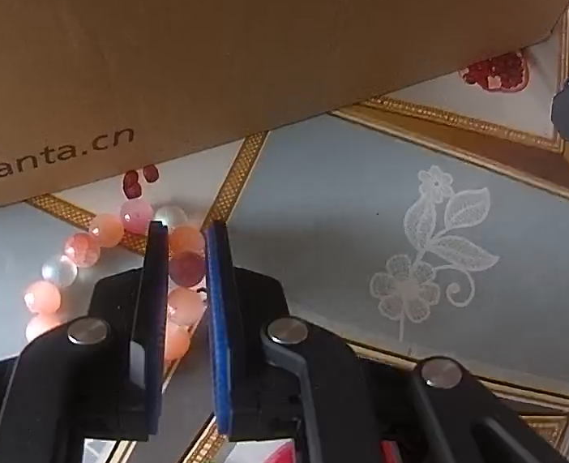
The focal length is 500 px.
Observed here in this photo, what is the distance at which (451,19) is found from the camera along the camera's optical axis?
154 millimetres

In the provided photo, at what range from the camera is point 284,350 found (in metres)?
0.078

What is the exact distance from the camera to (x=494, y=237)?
0.162m

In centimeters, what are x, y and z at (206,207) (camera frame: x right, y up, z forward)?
(-2.4, 0.7, 15.1)

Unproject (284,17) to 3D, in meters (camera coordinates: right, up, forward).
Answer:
(0.001, 0.053, 0.116)

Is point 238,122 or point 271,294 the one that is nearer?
point 271,294

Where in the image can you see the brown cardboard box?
(151, 5)

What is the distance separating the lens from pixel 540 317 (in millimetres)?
152

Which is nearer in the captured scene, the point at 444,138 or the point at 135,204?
the point at 135,204

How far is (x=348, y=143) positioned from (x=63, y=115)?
0.312 feet

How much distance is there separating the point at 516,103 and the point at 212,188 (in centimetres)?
13.2

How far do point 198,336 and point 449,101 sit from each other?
5.01 inches

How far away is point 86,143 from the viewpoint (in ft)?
0.418

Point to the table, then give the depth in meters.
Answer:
(387, 182), 0.164 meters

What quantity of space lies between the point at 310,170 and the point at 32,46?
9.7 cm

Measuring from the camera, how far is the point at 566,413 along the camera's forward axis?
0.139 meters

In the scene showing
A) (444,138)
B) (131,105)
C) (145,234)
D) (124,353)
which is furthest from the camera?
(444,138)

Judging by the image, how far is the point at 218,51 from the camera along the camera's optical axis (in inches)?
4.61

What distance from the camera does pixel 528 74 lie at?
19.9 centimetres
